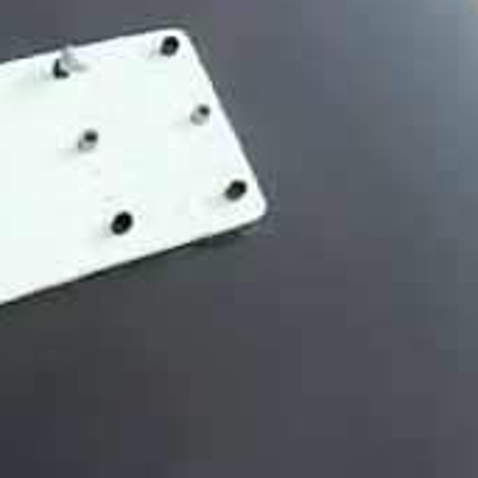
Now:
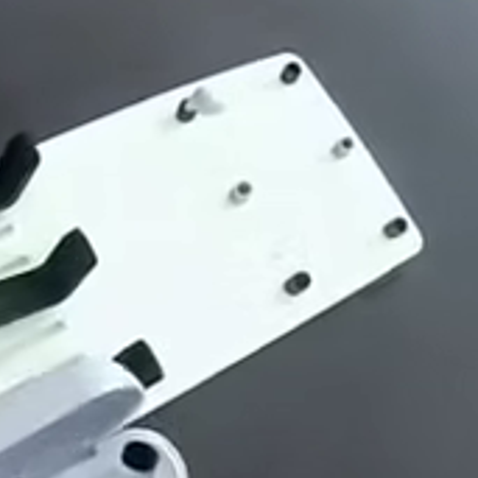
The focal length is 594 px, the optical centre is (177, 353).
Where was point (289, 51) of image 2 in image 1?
[177, 28]
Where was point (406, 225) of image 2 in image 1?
[248, 189]
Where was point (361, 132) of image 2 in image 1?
[227, 106]
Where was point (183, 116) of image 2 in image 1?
[58, 73]
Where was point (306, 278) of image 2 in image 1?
[129, 219]
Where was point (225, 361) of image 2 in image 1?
[39, 280]
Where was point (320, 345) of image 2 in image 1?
[135, 282]
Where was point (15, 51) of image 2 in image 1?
out of view
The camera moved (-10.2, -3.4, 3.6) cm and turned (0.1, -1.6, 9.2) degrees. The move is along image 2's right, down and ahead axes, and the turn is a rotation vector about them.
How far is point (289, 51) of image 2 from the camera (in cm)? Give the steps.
Match in image 1: (177, 28)
Lens distortion: too large to triangulate
Depth by eye ≈ 36.5 cm
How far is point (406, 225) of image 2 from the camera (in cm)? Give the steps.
Match in image 1: (248, 189)
Lens distortion: too large to triangulate
Depth by eye ≈ 33.6 cm
